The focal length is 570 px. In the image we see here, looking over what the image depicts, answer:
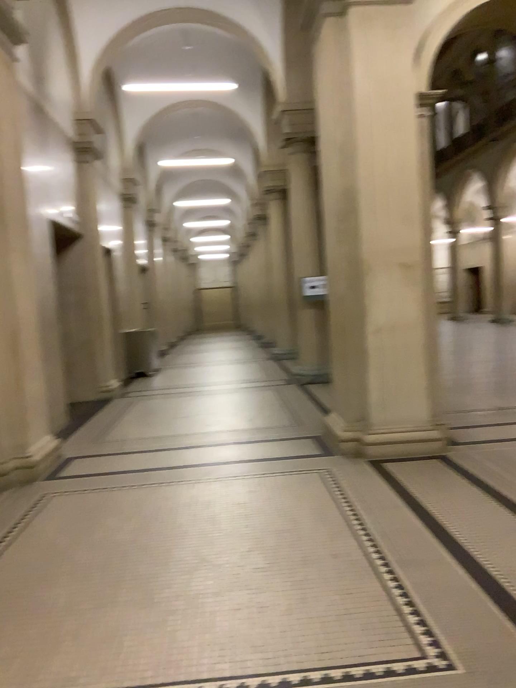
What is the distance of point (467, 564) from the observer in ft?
9.88

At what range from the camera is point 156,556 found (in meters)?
3.34

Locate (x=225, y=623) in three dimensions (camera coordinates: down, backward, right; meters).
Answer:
(1.30, -2.60, -0.14)

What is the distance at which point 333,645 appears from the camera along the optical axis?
7.84 feet

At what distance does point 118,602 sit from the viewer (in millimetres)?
2844

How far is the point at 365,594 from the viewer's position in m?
2.78

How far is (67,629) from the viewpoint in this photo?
8.62 ft

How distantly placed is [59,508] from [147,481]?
73 centimetres

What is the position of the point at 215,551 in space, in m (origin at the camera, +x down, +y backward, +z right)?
(1.26, -3.36, -0.25)

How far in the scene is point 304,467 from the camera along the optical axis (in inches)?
191

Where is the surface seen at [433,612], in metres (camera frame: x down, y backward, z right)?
(1.24, -2.57, 0.79)

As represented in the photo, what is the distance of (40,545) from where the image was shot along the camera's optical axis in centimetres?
364

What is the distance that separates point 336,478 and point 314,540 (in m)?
1.13

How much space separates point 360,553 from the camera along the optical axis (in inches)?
126
